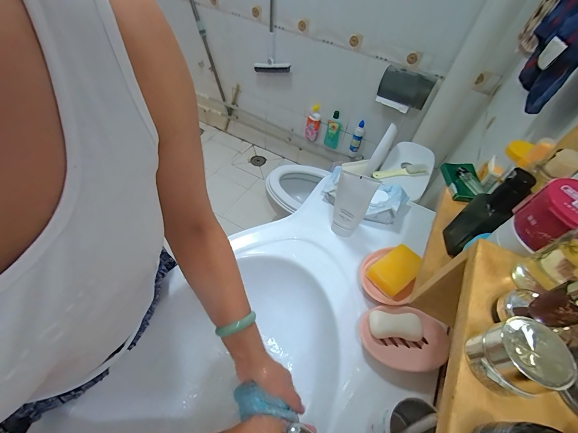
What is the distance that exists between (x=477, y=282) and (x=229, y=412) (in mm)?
456

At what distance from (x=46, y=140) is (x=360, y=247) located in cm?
57.4

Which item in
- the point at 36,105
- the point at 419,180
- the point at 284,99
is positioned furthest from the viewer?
the point at 284,99

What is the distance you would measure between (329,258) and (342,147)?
1237 mm

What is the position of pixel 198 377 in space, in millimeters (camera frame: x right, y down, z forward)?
(-163, 294, 486)

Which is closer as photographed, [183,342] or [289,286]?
[183,342]

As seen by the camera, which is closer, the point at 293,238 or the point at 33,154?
the point at 33,154

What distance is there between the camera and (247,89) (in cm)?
180.0

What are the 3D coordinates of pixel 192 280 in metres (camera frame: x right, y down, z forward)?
(-0.149, 0.099, 0.412)

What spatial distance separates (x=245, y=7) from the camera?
146.4 centimetres

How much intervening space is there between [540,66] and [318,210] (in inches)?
19.18

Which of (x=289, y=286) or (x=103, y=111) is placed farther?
(x=289, y=286)

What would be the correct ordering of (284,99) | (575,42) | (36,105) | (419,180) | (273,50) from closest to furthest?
(36,105) < (575,42) < (419,180) < (273,50) < (284,99)

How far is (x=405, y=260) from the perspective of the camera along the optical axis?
53.4 centimetres

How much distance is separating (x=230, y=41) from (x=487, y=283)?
189.3 centimetres

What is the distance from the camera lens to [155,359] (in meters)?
0.478

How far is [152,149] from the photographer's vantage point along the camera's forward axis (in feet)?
0.739

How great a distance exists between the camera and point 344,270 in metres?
0.590

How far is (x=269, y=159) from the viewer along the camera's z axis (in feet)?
6.679

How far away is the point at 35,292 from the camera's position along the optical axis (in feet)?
0.594

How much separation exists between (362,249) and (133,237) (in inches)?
19.44

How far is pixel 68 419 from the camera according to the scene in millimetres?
390

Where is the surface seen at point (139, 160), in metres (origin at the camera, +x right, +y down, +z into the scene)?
(-0.120, -0.045, 0.214)
